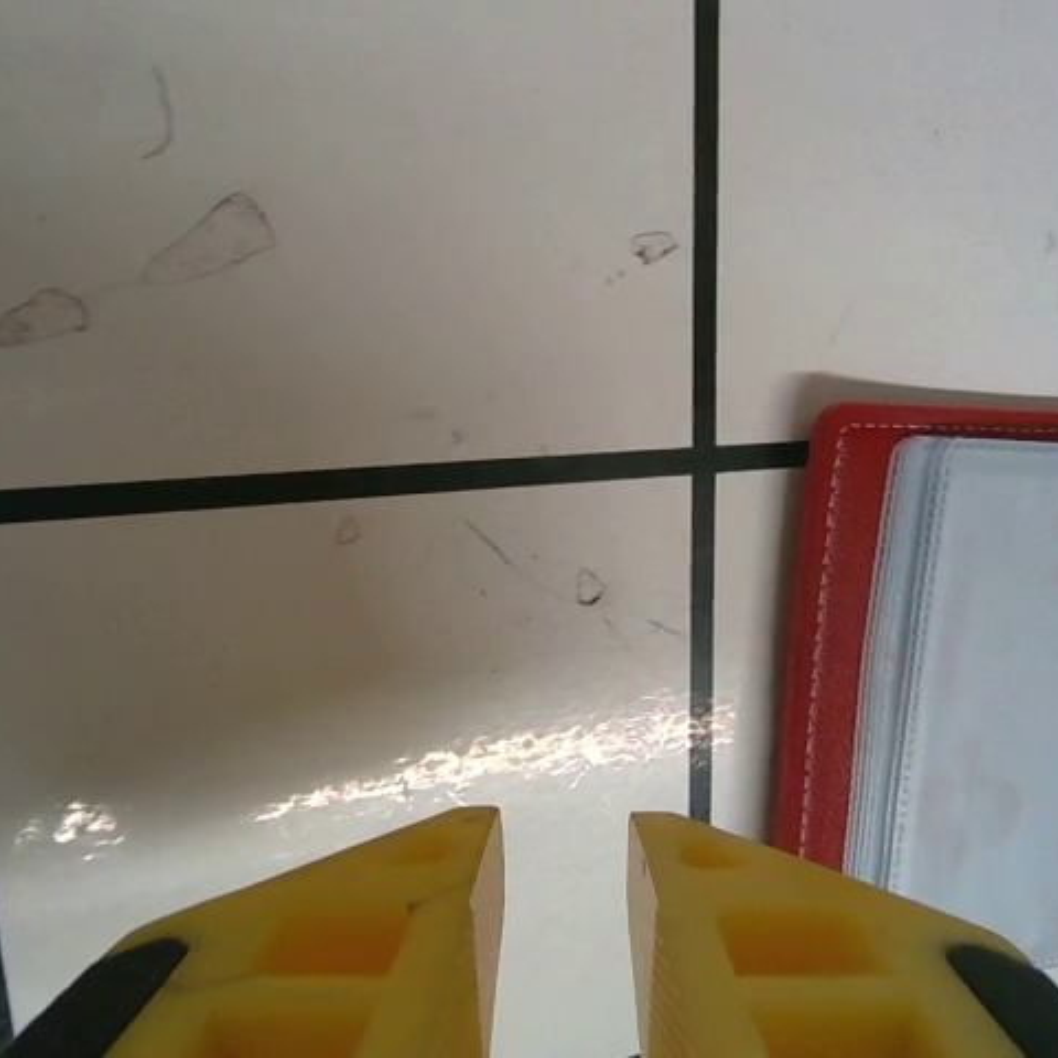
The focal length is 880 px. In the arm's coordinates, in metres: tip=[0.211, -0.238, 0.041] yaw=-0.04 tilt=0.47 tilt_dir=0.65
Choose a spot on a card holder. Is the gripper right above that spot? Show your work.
Card holder: at (1054, 787)
Spot straight below the gripper: (480, 738)
Offset right in the image ≈ 0.100 m
Offset up in the image ≈ -0.020 m
Image right, in the arm's axes = (cos(yaw), sin(yaw)) = (cos(-0.04), sin(-0.04)) = (0.999, -0.040)
Image up, in the arm's axes = (-sin(yaw), cos(yaw)) = (0.040, 0.999)
Move = offset right × image right + offset up × image up = 0.100 × (0.999, -0.040) + (-0.020) × (0.040, 0.999) = (0.099, -0.024) m
Target = tip + move = (0.211, -0.238) + (0.099, -0.024) = (0.310, -0.262) m
Length of the move = √(0.099² + (-0.024)²) = 0.102 m
Lined up (within 0.02 m)? 0.102 ≥ 0.02, so no
